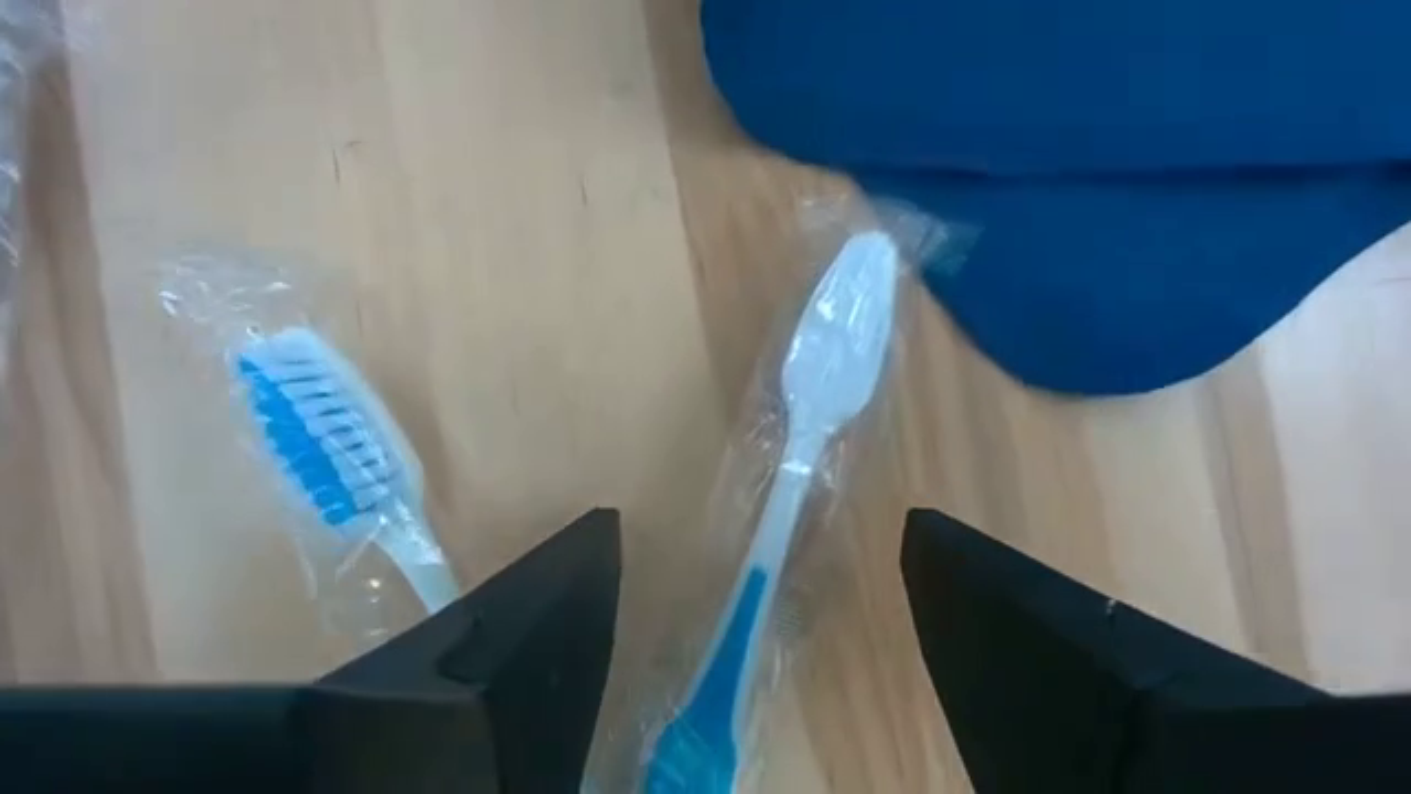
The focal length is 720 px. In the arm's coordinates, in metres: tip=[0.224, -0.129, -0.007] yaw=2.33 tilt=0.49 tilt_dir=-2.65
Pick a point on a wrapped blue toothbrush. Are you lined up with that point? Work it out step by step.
Wrapped blue toothbrush: pixel (777, 497)
Spot straight below the gripper: (776, 528)
Offset right in the image ≈ -0.002 m
Offset up in the image ≈ 0.004 m
Image right, in the arm's axes = (cos(yaw), sin(yaw)) = (cos(2.33), sin(2.33)) = (-0.688, 0.725)
Image up, in the arm's axes = (-sin(yaw), cos(yaw)) = (-0.725, -0.688)
Move = offset right × image right + offset up × image up = -0.002 × (-0.688, 0.725) + 0.004 × (-0.725, -0.688) = (-0.002, -0.004) m
Target = tip + move = (0.224, -0.129) + (-0.002, -0.004) = (0.222, -0.133) m
Distance to move = √((-0.002)² + (-0.004)²) = 0.004 m
Lined up (within 0.02 m)? 0.004 < 0.02, so yes
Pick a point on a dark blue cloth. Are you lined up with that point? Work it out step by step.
Dark blue cloth: pixel (1105, 153)
Spot straight below the gripper: (776, 528)
Offset right in the image ≈ 0.063 m
Offset up in the image ≈ 0.066 m
Image right, in the arm's axes = (cos(yaw), sin(yaw)) = (cos(2.33), sin(2.33)) = (-0.688, 0.725)
Image up, in the arm's axes = (-sin(yaw), cos(yaw)) = (-0.725, -0.688)
Move = offset right × image right + offset up × image up = 0.063 × (-0.688, 0.725) + 0.066 × (-0.725, -0.688) = (-0.091, 0.000) m
Target = tip + move = (0.224, -0.129) + (-0.091, 0.000) = (0.133, -0.129) m
Distance to move = √((-0.091)² + 0.000²) = 0.091 m
Lined up (within 0.02 m)? 0.091 ≥ 0.02, so no
